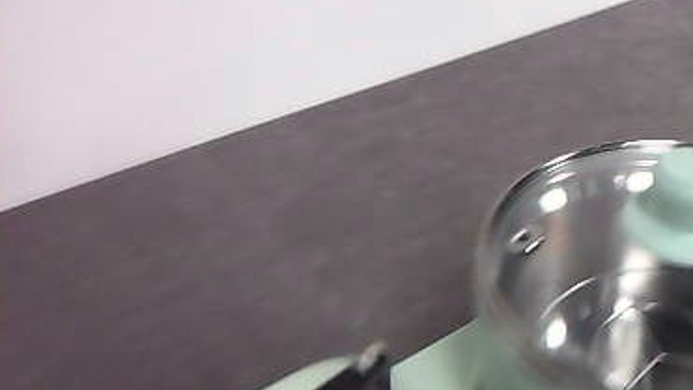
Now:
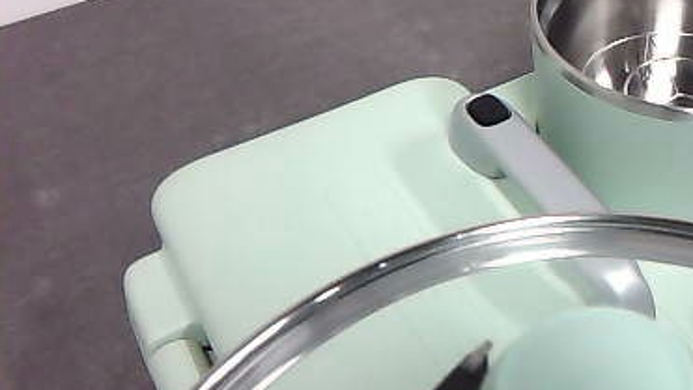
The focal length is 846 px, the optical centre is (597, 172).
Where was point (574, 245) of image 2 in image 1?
out of view
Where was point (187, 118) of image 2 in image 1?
out of view
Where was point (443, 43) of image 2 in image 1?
[345, 280]
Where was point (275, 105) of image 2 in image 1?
[126, 384]
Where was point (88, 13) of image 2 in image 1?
out of view
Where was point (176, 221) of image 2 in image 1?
out of view
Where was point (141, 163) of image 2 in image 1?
out of view
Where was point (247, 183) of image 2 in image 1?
out of view
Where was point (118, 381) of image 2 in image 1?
out of view
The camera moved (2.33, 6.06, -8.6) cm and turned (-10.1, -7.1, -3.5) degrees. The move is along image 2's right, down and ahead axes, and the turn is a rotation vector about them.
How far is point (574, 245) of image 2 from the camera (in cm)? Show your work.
In image 1: out of view, so can't triangulate
Depth ~ 17.0 cm
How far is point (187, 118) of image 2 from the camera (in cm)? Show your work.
In image 1: out of view, so can't triangulate
Depth ~ 56.2 cm
